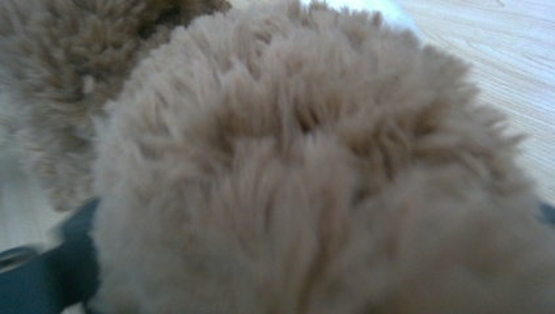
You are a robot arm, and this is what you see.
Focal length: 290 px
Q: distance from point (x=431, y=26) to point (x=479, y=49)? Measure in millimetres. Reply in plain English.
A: Point (x=431, y=26) and point (x=479, y=49) are 41 millimeters apart.
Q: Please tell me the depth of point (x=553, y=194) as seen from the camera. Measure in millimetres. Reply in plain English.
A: The range from the camera to point (x=553, y=194) is 132 millimeters.
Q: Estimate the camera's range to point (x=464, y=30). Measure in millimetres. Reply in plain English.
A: From where the picture was taken, point (x=464, y=30) is about 208 millimeters away.
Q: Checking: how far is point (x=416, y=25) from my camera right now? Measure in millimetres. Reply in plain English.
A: The depth of point (x=416, y=25) is 221 millimeters.
